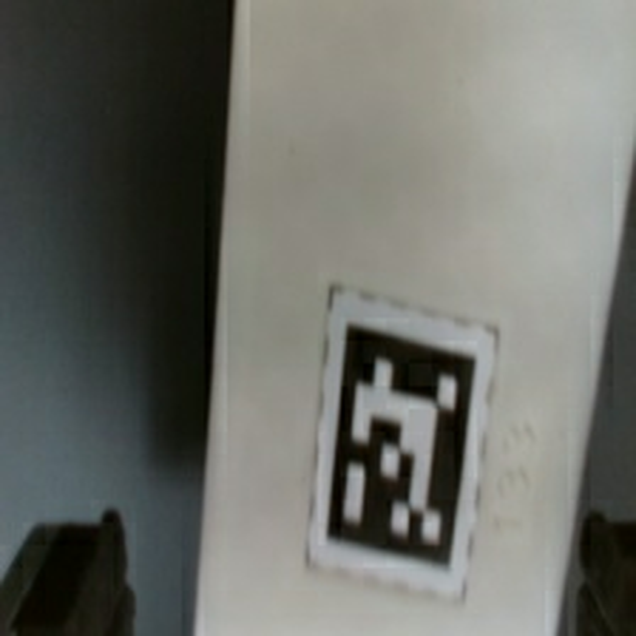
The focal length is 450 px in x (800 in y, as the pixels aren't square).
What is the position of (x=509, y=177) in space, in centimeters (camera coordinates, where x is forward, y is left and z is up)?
(6.8, -2.8, 1.2)

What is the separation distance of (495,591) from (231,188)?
57 mm

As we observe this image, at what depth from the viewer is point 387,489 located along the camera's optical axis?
0.073 meters

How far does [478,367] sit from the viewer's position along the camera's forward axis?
0.233ft

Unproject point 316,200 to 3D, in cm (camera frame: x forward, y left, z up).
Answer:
(6.8, 0.1, 1.0)

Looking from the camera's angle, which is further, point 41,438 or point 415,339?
point 41,438

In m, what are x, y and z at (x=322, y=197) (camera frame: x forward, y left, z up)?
(0.068, 0.000, 0.010)

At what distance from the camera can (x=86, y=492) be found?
0.102 m

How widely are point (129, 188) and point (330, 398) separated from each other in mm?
53

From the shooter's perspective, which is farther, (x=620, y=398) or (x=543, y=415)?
(x=620, y=398)

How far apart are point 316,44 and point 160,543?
0.074 metres

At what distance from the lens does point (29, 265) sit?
0.095 meters

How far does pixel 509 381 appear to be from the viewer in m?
0.071

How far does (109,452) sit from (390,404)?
6.6 cm

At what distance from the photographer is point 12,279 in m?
0.096

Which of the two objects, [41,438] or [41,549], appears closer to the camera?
[41,549]

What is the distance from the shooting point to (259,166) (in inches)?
2.64

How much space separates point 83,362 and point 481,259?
82mm

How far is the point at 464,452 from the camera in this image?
0.072 m

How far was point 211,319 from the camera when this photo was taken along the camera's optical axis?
0.098 meters
